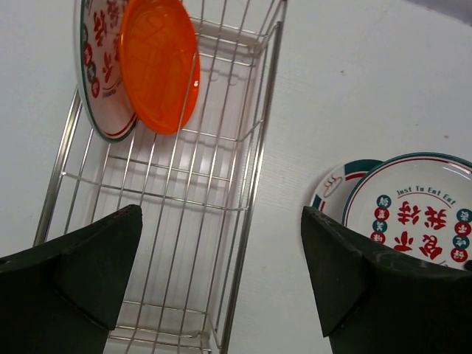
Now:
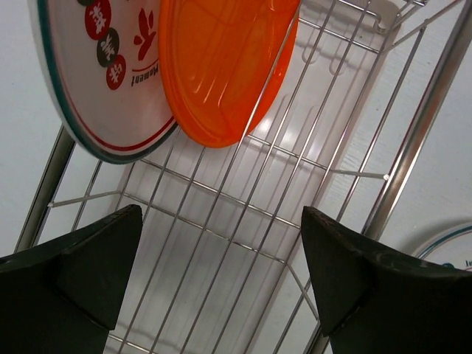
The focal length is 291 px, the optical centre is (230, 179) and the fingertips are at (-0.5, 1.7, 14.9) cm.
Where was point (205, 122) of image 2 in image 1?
[153, 116]
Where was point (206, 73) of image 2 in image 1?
[147, 93]
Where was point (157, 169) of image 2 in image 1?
[123, 160]
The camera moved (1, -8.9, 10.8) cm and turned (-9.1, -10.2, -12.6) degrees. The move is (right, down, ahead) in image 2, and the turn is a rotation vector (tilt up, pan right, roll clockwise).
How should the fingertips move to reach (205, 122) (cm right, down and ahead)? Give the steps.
Match in image 1: (153, 116)
Lens distortion: small
Corrected for the turn = (153, 116) rotated by (9.1, 10.2, 12.6) degrees = (225, 58)
Shift in y = 58 - 122 = -64 px
Pixels from centre = 58 - 179 = -121 px
Depth = (focal length * move down - pixels from centre * move ahead) / shift = (291 * (-8.9) - (-121) * 10.8) / (-64) = (-2589.9 - (-1306.8)) / (-64) = -1283.1 / (-64) = 20.0 cm
Right of the camera = (x - centre x) * depth / focal length = (205 - 230) * 20.0 / 291 = -1.7 cm
Down from the camera = (y - centre y) * depth / focal length = (122 - 179) * 20.0 / 291 = -3.9 cm
From the fingertips = (right, down, depth) - fingertips = (-1.7, -3.9, 20.0) - (-0.5, 1.7, 14.9) = (-1.2, -5.6, 5.1) cm
Between the fingers? no
